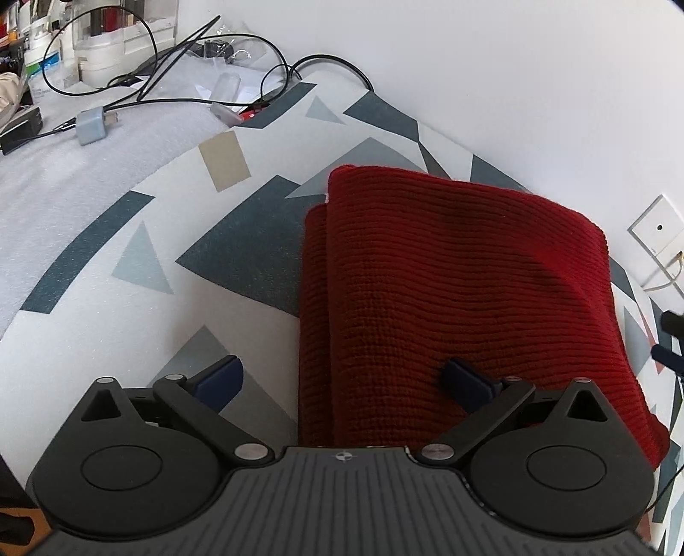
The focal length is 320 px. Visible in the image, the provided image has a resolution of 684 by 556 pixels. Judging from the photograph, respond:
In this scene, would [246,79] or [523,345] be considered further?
[246,79]

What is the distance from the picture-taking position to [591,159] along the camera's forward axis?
1.109 feet

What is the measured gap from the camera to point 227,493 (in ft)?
0.15

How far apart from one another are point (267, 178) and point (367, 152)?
12.8cm

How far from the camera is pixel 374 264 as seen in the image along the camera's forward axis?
17.3cm

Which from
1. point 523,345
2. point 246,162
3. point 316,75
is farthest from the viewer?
point 316,75

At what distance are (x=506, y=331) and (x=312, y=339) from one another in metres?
0.11

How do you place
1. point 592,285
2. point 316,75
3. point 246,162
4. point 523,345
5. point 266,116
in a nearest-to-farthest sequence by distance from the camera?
point 523,345
point 592,285
point 246,162
point 266,116
point 316,75

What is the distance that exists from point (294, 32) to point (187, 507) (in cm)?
57.4

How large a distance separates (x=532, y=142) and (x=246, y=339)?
17.70 inches

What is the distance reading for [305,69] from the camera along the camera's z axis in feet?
1.41

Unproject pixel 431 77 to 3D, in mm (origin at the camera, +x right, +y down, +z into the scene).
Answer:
(124, -291, 379)

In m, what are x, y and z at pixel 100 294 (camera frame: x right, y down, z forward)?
(-0.181, 0.011, 0.184)

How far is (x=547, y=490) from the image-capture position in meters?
0.04

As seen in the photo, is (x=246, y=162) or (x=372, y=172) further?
(x=246, y=162)

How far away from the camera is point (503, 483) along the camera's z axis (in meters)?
0.05

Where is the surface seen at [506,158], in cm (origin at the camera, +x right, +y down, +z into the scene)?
(24.5, -18.3, 41.3)

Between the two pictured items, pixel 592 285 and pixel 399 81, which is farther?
pixel 399 81

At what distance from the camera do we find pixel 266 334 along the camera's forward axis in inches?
8.25

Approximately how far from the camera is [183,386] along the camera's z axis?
93 millimetres

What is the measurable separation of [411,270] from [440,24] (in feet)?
1.25

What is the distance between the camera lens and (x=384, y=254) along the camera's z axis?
178mm

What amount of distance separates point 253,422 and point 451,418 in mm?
115
